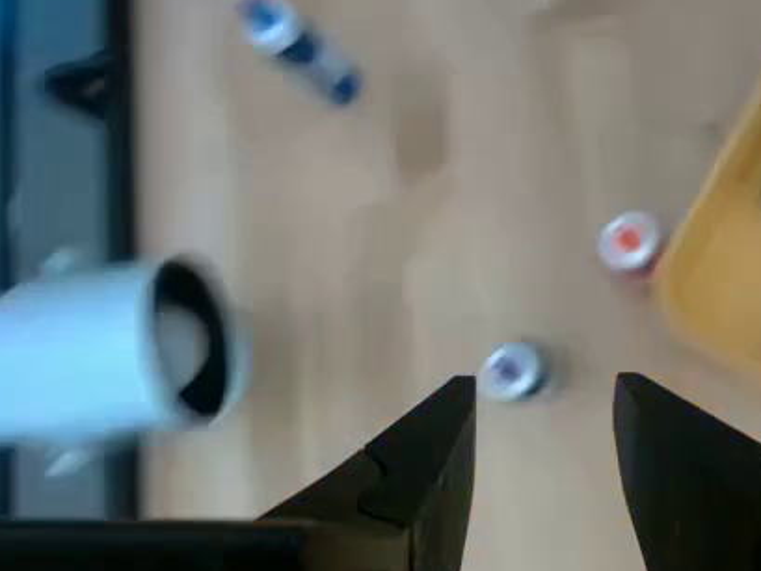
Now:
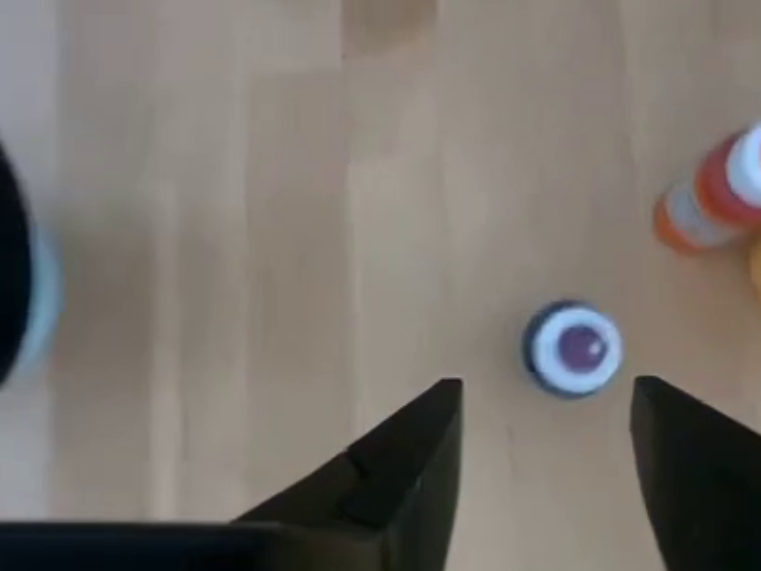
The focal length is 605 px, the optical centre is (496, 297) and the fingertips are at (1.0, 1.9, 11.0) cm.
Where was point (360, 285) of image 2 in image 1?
[419, 340]
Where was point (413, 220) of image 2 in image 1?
[450, 293]
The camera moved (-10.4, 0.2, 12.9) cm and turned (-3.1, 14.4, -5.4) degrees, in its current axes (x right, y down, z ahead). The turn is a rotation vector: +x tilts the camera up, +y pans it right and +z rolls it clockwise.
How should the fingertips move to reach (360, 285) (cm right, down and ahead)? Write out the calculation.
Same point in image 1: (419, 340)
Lens distortion: small
Without the rotation = (419, 340) rotated by (3.1, -14.4, 5.4) degrees = (254, 293)
Disparity in x = 254 - 360 = -106 px
Pixels from centre = 254 - 496 = -242 px
Depth = (focal length * move right - pixels from centre * move ahead) / disparity = (605 * (-10.4) - (-242) * 12.9) / (-106) = (-6292 - (-3121.8)) / (-106) = -3170.2 / (-106) = 29.9 cm
Right of the camera = (x - centre x) * depth / focal length = (360 - 496) * 29.9 / 605 = -6.7 cm
Down from the camera = (y - centre y) * depth / focal length = (285 - 297) * 29.9 / 605 = -0.6 cm
From the fingertips = (right, down, depth) - fingertips = (-6.7, -0.6, 29.9) - (1.0, 1.9, 11.0) = (-7.7, -2.5, 18.9) cm
If I closed now, would that point be between the fingertips? no
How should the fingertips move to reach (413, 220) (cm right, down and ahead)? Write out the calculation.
Same point in image 1: (450, 293)
Lens distortion: small
Without the rotation = (450, 293) rotated by (3.1, -14.4, 5.4) degrees = (293, 247)
Disparity in x = 293 - 413 = -120 px
Pixels from centre = 293 - 496 = -203 px
Depth = (focal length * move right - pixels from centre * move ahead) / disparity = (605 * (-10.4) - (-203) * 12.9) / (-120) = (-6292 - (-2618.7)) / (-120) = -3673.3 / (-120) = 30.6 cm
Right of the camera = (x - centre x) * depth / focal length = (413 - 496) * 30.6 / 605 = -4.2 cm
Down from the camera = (y - centre y) * depth / focal length = (220 - 297) * 30.6 / 605 = -3.9 cm
From the fingertips = (right, down, depth) - fingertips = (-4.2, -3.9, 30.6) - (1.0, 1.9, 11.0) = (-5.2, -5.8, 19.6) cm
If I closed now, would that point be between the fingertips? no
